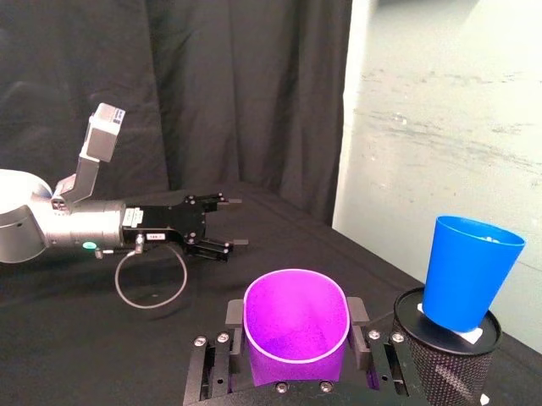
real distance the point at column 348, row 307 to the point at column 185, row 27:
77.5 centimeters
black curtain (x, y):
column 212, row 85
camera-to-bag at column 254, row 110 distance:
not visible
